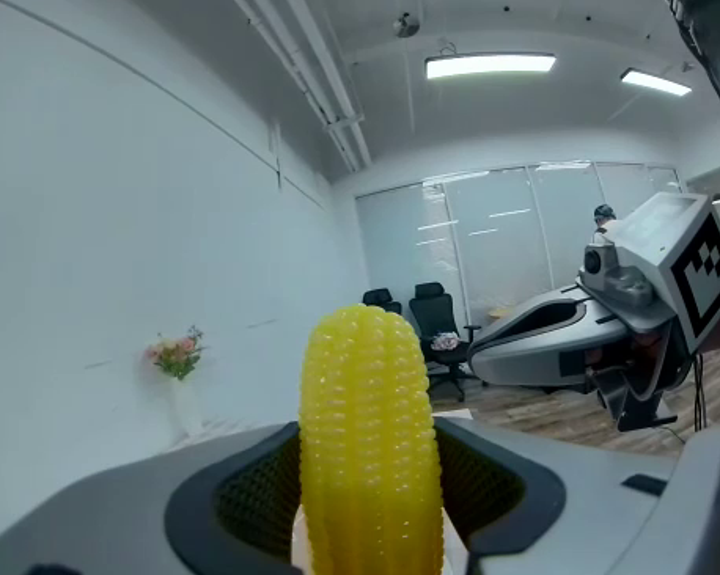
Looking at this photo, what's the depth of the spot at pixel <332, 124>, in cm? 178.7 cm.
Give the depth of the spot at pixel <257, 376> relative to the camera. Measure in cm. 103.5 cm.
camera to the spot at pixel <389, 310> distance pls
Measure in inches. 96.4 in.
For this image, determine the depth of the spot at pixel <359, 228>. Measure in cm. 271.3 cm.
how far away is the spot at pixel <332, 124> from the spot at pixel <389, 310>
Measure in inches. 70.9 in.
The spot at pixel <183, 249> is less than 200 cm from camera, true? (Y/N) Y.
